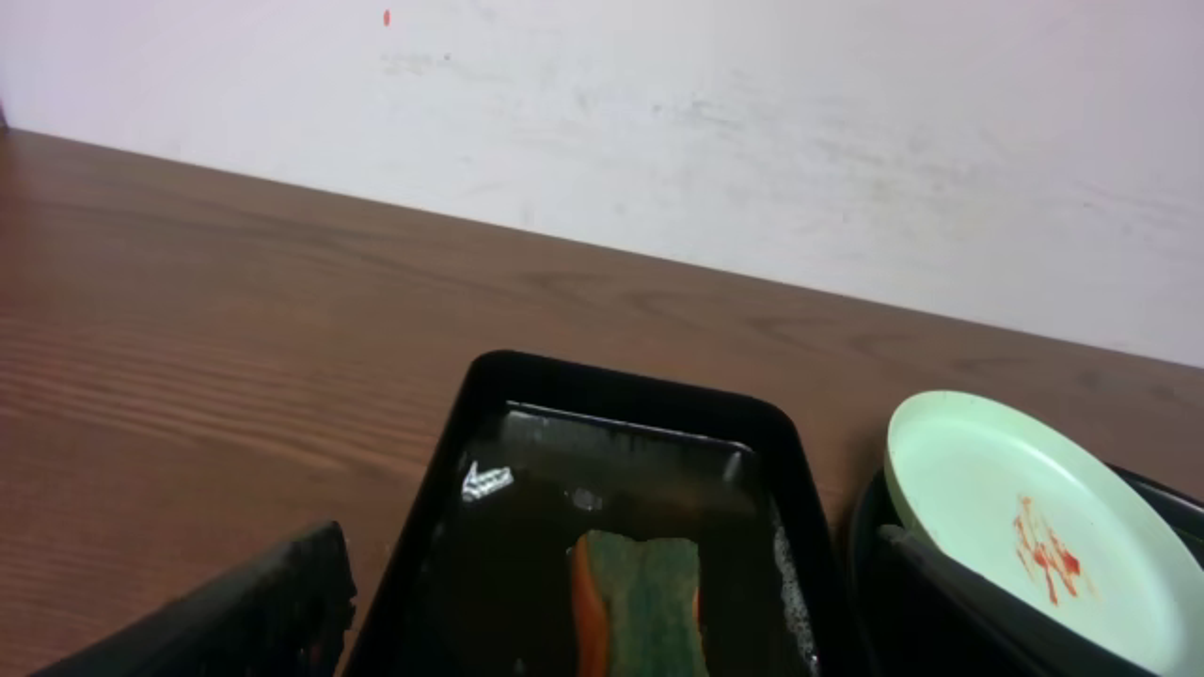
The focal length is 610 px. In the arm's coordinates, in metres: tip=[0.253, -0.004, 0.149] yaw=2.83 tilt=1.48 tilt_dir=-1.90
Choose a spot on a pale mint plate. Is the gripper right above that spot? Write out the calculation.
Pale mint plate: at (1005, 491)
Spot straight below the gripper: below the picture
Gap right in the picture ≈ 0.281 m
Gap up in the picture ≈ 0.206 m
Picture right, in the arm's axes = (cos(yaw), sin(yaw)) = (cos(2.83), sin(2.83)) = (-0.952, 0.307)
Picture up, in the arm's axes = (-sin(yaw), cos(yaw)) = (-0.307, -0.952)
Move = gap right * picture right + gap up * picture up = 0.281 * (-0.952, 0.307) + 0.206 * (-0.307, -0.952) = (-0.331, -0.110) m
Target = tip + move = (0.253, -0.004) + (-0.331, -0.110) = (-0.078, -0.114) m
Distance to move = sqrt((-0.331)^2 + (-0.110)^2) = 0.349 m
Lined up (within 0.02 m)? 0.349 >= 0.02, so no
